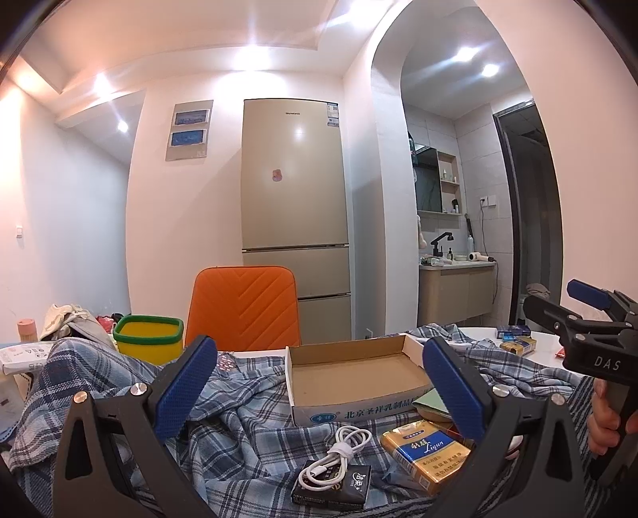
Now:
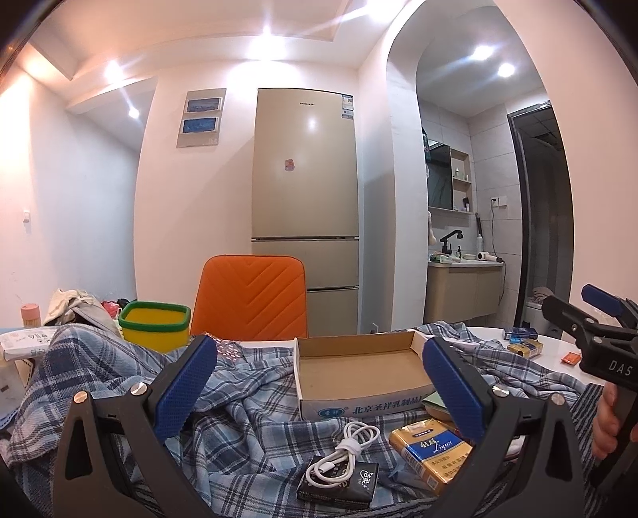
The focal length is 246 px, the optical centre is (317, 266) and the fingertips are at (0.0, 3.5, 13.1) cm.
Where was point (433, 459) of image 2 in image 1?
[424, 460]
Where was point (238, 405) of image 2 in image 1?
[232, 413]
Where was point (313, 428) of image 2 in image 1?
[305, 434]
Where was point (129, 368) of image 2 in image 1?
[124, 379]
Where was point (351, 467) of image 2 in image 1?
[343, 470]
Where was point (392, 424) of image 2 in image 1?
[384, 427]
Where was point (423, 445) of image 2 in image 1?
[414, 446]
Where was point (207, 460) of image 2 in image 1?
[203, 467]
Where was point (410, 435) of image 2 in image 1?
[401, 437]
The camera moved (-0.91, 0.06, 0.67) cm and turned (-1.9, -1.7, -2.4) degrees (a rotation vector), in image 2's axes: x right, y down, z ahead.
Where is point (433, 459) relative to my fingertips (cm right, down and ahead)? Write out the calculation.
In image 1: (424, 460)
Lens distortion: too large to triangulate
Estimated depth ≈ 13.7 cm
Right of the camera ≈ 9.6 cm
Down from the camera ≈ 16.0 cm
Offset = (right, down, depth) - fingertips = (9.6, 16.0, 13.7) - (0.0, 3.5, 13.1) = (9.6, 12.5, 0.6) cm
Would the fingertips close on that exact spot? no
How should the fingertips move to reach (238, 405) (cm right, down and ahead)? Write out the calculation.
In image 1: (232, 413)
Lens distortion: too large to triangulate
Estimated depth ≈ 25.2 cm
Right of the camera ≈ -9.7 cm
Down from the camera ≈ 16.9 cm
Offset = (right, down, depth) - fingertips = (-9.7, 16.9, 25.2) - (0.0, 3.5, 13.1) = (-9.7, 13.4, 12.1) cm
Would the fingertips close on that exact spot? no
